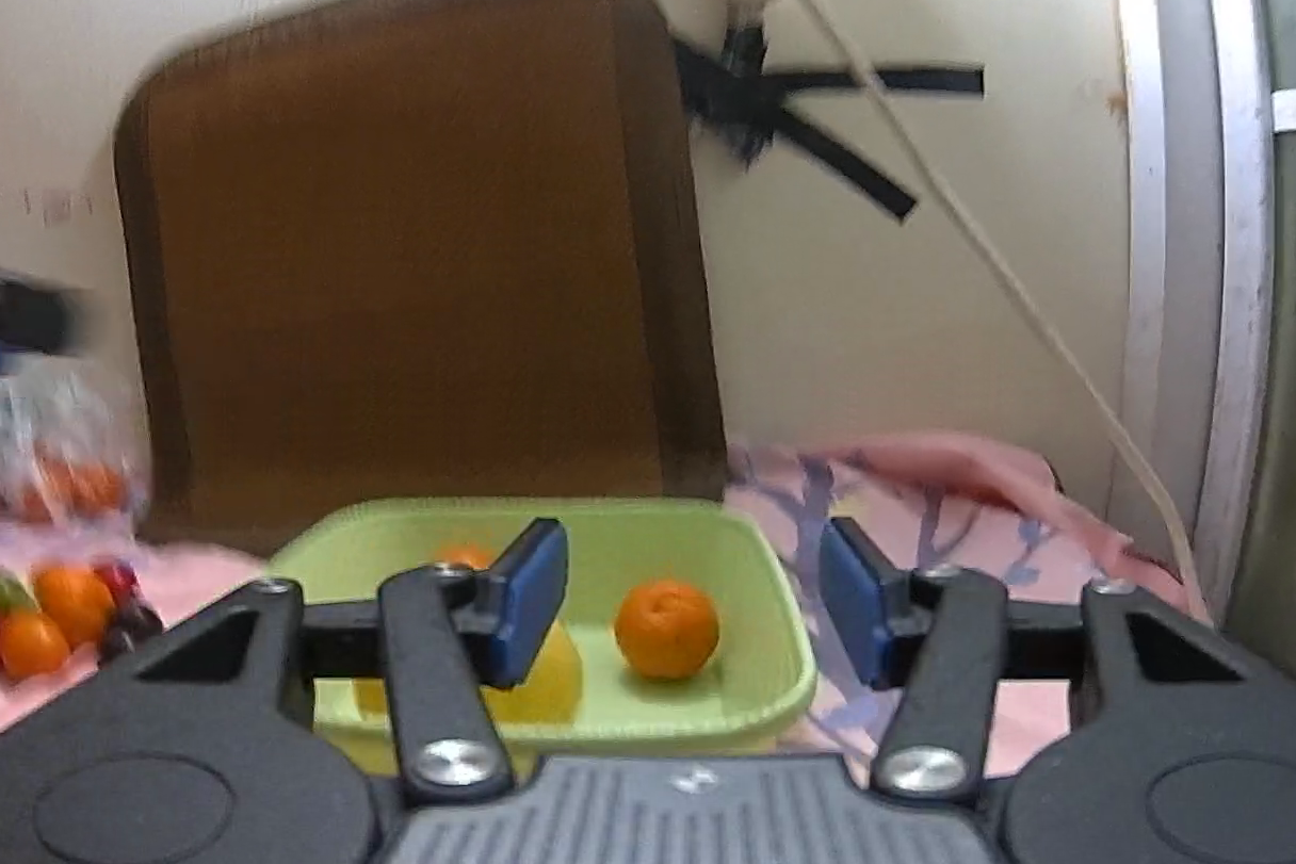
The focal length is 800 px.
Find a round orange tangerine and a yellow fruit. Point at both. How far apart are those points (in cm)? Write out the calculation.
Round orange tangerine: at (666, 630), depth ~ 27.7 cm
Yellow fruit: at (554, 678), depth ~ 21.4 cm
Offset across the image ~ 3.2 cm
Depth offset = 27.7 - 21.4 = 6.3 cm
Distance = sqrt(offset across the image**2 + depth offset**2) = sqrt(3.2**2 + 6.3**2) = 7.1 cm
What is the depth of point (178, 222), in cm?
45.0
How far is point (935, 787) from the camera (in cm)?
5.3
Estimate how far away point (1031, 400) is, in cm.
47.3
